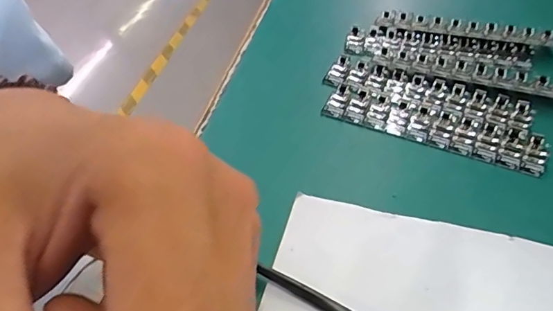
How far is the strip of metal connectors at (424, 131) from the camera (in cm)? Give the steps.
Opposite edges: (330, 95), (548, 158)
True size ≈ 11.4 cm
Apparent size = √((548 - 330)² + (158 - 95)²) = 227 px
Focal length ≈ 480 px
Depth = focal length × true size / apparent size = 480 × 11.4 / 227 = 24.1 cm
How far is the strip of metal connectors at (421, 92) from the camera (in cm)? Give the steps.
Opposite edges: (322, 79), (529, 127)
True size ≈ 11.3 cm
Apparent size = √((529 - 322)² + (127 - 79)²) = 212 px
Depth = focal length × true size / apparent size = 480 × 11.3 / 212 = 25.6 cm
